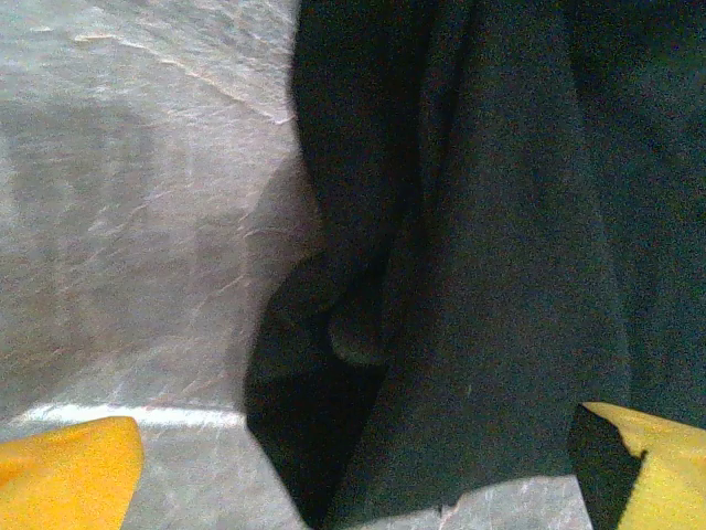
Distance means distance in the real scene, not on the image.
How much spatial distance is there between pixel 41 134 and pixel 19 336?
1.89 inches

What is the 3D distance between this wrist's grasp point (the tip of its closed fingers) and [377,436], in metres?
0.02

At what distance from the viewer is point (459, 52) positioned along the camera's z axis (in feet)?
0.35

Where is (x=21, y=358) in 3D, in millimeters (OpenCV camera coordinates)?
(-79, 22, 105)

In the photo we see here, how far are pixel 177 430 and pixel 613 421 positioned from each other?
0.372 feet

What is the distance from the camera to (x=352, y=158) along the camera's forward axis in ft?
0.41

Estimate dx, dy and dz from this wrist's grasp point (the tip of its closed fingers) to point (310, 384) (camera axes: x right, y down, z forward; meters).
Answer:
(-0.013, 0.003, 0.046)

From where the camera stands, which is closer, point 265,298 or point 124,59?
point 124,59

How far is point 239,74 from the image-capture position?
11.5 cm

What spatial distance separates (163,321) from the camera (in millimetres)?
120

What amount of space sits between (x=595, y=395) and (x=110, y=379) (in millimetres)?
161

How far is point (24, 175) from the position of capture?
9.7 cm

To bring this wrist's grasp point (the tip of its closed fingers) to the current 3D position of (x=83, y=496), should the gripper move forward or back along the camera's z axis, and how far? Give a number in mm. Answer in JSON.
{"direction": "back", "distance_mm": 17}

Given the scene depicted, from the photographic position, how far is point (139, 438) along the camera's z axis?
3.75 inches

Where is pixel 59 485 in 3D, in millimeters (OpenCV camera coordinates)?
(-47, 36, 70)

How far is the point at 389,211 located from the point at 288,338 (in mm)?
50

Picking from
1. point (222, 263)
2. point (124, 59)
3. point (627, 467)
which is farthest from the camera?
point (222, 263)

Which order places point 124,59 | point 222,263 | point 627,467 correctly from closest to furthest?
point 627,467 < point 124,59 < point 222,263

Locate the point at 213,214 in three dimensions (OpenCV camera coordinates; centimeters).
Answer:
(-3.7, -1.4, 12.0)

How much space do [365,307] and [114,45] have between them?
0.295ft

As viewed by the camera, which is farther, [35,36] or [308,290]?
[308,290]

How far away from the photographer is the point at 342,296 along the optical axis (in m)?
0.13

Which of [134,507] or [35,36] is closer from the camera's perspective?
[35,36]

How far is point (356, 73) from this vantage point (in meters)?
0.12

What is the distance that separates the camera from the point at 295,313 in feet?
0.43

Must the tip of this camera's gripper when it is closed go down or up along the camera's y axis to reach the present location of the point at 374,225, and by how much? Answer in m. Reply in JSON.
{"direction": "up", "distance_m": 0.046}

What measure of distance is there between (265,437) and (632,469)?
96mm
